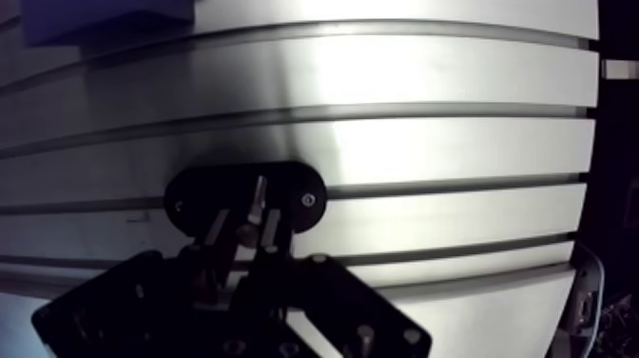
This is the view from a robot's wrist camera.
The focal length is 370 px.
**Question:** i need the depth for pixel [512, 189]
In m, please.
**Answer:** 0.227 m.

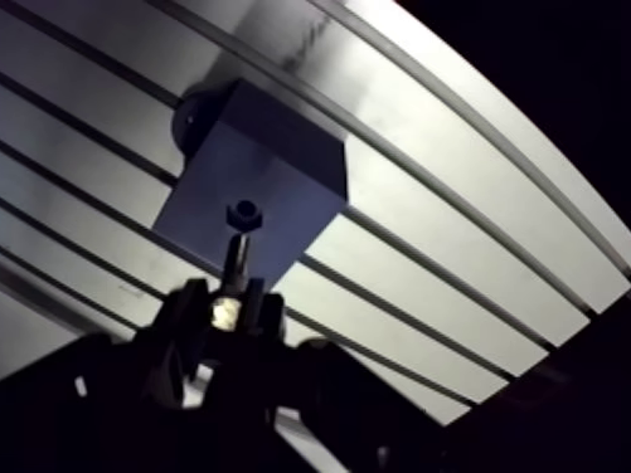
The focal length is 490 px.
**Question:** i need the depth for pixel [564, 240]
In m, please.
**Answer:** 0.326 m.

